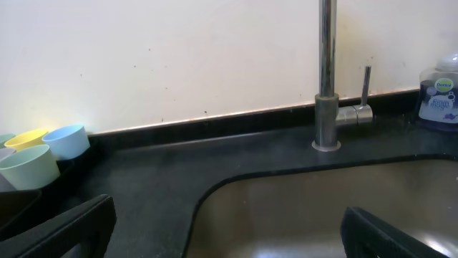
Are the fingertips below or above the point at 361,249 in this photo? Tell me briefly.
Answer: In the photo, the fingertips are above the point at 361,249.
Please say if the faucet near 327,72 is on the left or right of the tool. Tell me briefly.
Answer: With the gripper as reference, the faucet near 327,72 sits to the right.
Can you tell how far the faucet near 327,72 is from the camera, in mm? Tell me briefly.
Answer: The range from the camera to the faucet near 327,72 is 351 mm.
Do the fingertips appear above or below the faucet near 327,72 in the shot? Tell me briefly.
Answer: The fingertips appear below the faucet near 327,72 in the shot.
